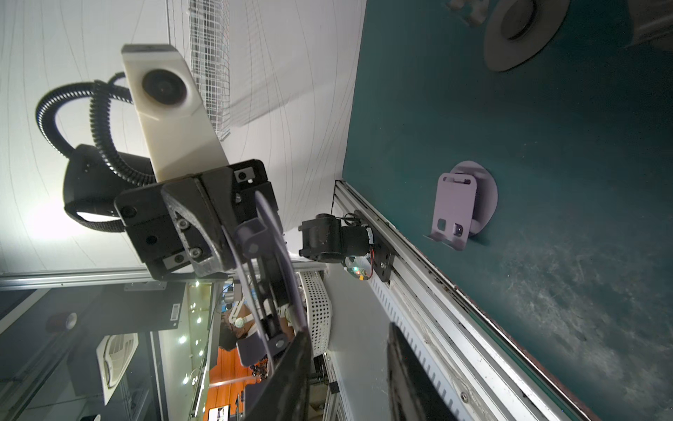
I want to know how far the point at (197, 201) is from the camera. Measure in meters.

Close to 0.140 metres.

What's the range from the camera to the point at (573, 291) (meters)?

Somewhere near 0.191 metres.

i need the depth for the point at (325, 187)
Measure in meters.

The point at (325, 187) sits about 0.773 metres away.

